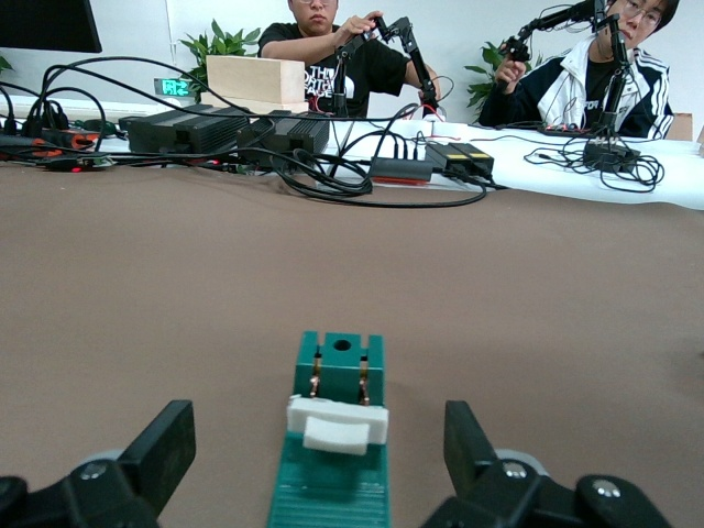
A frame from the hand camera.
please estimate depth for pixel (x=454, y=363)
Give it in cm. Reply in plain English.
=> The z-distance from the camera to pixel (x=454, y=363) is 27.0 centimeters.
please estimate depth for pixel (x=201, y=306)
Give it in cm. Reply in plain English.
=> The z-distance from the camera to pixel (x=201, y=306) is 31.2 centimeters.
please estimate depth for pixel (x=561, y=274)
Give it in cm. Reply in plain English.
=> The z-distance from the camera to pixel (x=561, y=274) is 39.0 centimeters.
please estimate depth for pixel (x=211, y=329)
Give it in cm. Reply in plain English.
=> The z-distance from the camera to pixel (x=211, y=329) is 28.9 centimeters.
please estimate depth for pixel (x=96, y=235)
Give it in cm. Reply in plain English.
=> The z-distance from the camera to pixel (x=96, y=235) is 41.0 centimeters.
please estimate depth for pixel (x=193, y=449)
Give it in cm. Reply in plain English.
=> The z-distance from the camera to pixel (x=193, y=449) is 15.0 centimeters.
